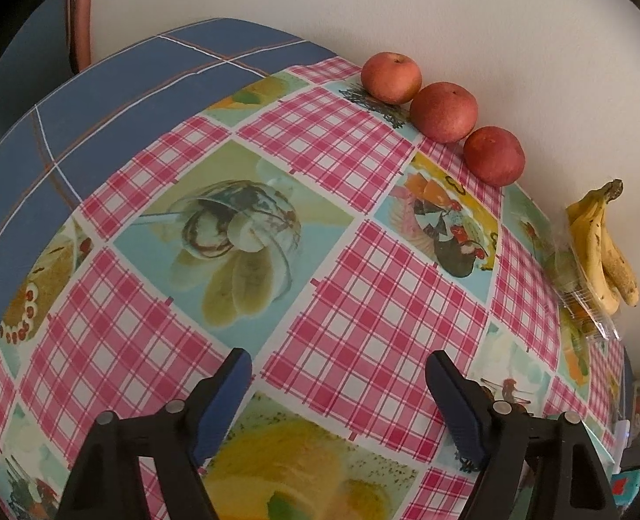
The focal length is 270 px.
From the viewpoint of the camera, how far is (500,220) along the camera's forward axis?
0.25m

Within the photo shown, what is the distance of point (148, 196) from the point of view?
15.1cm

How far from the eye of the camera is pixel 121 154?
0.520ft

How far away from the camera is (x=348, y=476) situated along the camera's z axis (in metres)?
0.11

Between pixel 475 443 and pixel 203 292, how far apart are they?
0.14 m

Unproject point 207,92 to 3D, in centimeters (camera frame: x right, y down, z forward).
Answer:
(-11.2, -16.6, 21.1)

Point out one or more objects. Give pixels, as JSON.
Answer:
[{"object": "wall", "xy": [507, 35]}]

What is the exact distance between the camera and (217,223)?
6.17 inches

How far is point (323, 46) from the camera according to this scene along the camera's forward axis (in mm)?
326

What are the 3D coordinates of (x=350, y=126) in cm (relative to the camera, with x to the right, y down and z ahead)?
(2.7, -12.5, 22.8)

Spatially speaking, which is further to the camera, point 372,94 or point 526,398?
point 372,94

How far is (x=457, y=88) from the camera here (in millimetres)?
230

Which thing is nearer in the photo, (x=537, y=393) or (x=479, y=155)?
(x=537, y=393)

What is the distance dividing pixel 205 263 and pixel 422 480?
190 millimetres

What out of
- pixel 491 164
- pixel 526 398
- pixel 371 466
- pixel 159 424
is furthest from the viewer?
pixel 491 164

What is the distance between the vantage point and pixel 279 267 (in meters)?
0.16

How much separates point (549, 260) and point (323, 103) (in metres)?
0.31

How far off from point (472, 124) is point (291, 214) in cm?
23.8
